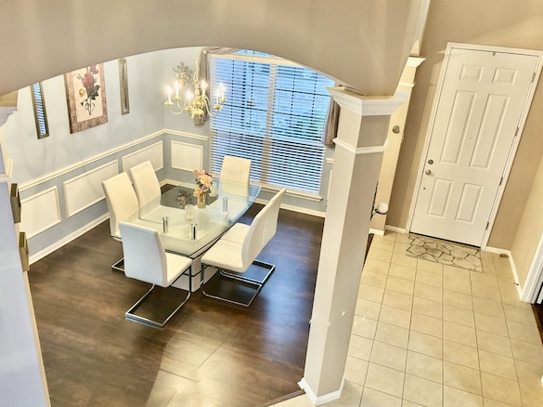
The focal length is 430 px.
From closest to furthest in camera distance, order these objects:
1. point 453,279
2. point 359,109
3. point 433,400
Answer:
1. point 359,109
2. point 433,400
3. point 453,279

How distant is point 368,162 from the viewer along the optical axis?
8.37 ft

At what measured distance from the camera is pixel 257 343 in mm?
3824

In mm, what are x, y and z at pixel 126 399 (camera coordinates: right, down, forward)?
(-1068, 1441, 3206)

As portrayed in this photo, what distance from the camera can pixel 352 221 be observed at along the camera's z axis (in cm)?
270

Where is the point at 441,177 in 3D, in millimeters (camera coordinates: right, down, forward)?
(2092, -326, 5369)

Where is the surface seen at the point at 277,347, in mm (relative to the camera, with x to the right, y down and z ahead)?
(56, 1251, 3802)

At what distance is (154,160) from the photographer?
6.56m

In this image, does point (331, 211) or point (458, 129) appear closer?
point (331, 211)

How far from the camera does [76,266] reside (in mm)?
4680

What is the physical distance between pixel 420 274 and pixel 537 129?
81.4 inches

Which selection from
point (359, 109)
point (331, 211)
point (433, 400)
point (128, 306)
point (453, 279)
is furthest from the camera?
point (453, 279)

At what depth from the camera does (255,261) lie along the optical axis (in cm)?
502

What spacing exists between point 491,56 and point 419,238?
2.32m

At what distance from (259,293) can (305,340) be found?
775 millimetres

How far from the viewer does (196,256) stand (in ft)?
13.2

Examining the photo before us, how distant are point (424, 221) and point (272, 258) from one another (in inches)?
82.3

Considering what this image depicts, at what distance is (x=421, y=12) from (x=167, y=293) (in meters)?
3.39

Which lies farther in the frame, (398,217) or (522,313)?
(398,217)

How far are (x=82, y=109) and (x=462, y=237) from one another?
490 centimetres

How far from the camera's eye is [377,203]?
18.1 feet

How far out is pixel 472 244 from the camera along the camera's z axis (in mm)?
5570

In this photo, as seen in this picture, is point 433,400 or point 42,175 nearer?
point 433,400
